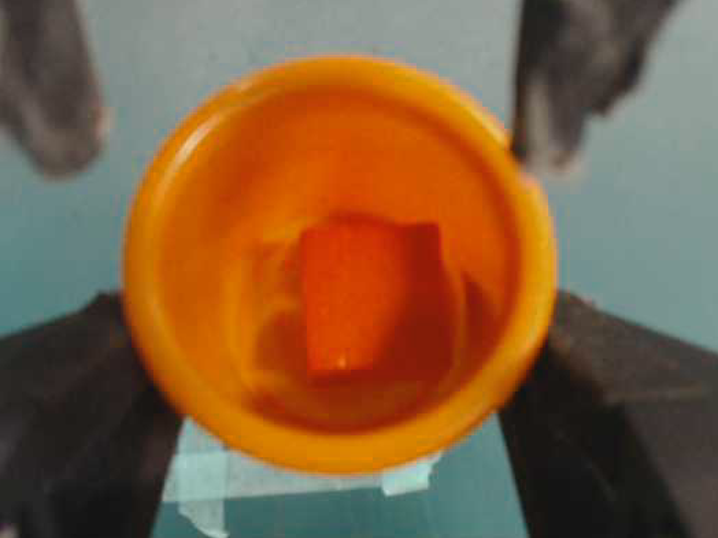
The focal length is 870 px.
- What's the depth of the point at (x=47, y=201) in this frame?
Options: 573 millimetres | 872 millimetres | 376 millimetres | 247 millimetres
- 247 millimetres
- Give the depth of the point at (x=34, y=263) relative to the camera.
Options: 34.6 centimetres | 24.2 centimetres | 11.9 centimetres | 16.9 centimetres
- 24.2 centimetres
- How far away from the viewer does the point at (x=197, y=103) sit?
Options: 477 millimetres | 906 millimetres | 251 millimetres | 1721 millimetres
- 251 millimetres
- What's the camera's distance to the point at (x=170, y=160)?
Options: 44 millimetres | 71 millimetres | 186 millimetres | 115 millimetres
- 115 millimetres
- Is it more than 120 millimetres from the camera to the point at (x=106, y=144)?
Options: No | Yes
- Yes
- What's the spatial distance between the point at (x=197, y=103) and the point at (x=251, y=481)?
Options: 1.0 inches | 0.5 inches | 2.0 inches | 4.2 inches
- 4.2 inches
